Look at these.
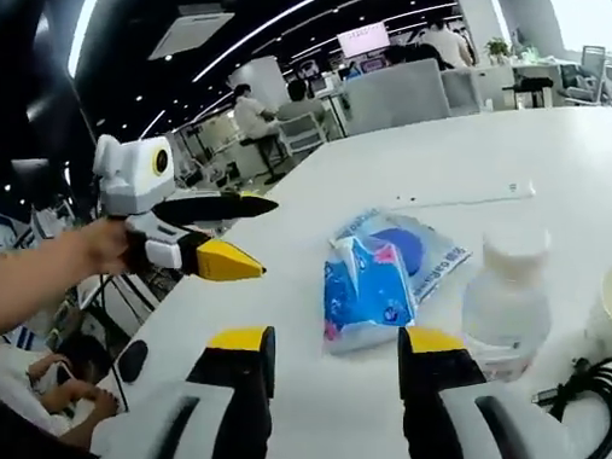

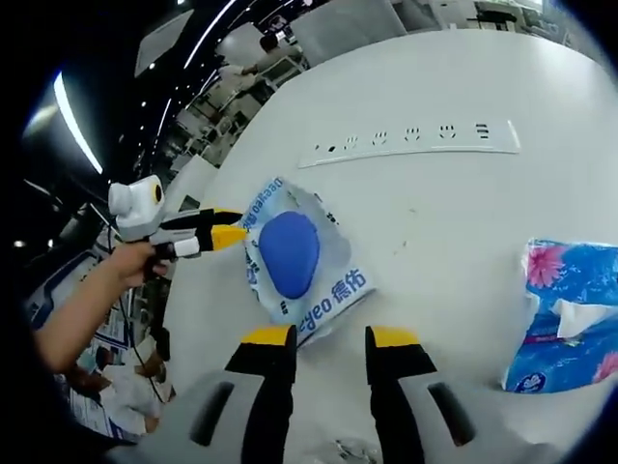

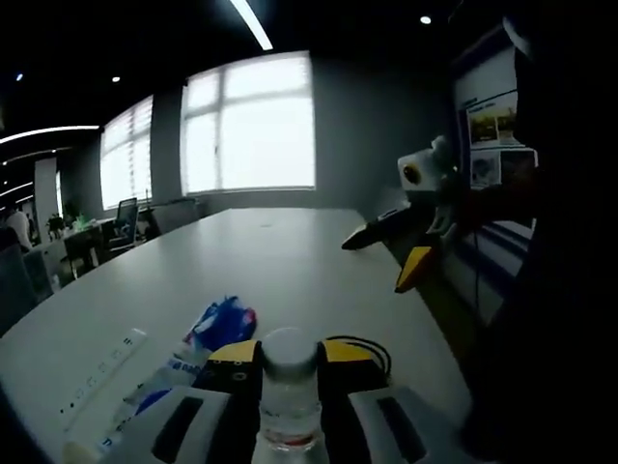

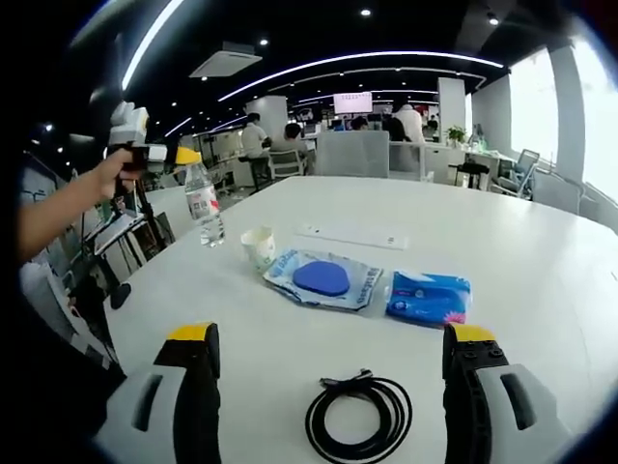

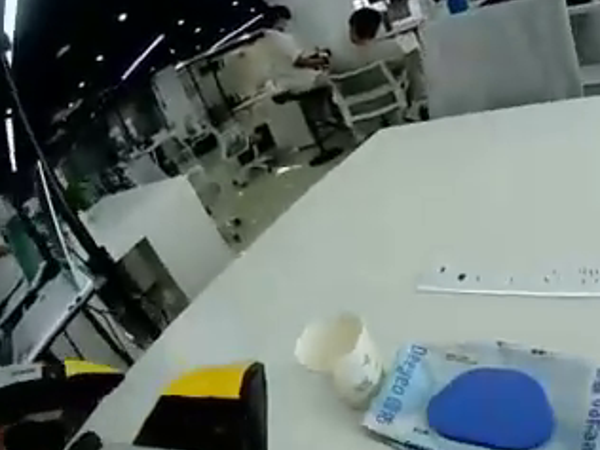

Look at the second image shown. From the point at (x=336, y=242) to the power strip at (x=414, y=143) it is 14.5 centimeters.
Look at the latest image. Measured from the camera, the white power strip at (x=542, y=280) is 38.0 centimeters away.
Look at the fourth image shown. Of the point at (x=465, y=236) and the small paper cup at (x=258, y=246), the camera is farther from the point at (x=465, y=236).
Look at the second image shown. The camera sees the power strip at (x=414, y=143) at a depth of 20.1 centimeters.
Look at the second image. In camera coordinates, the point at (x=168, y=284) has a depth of 147.3 centimeters.
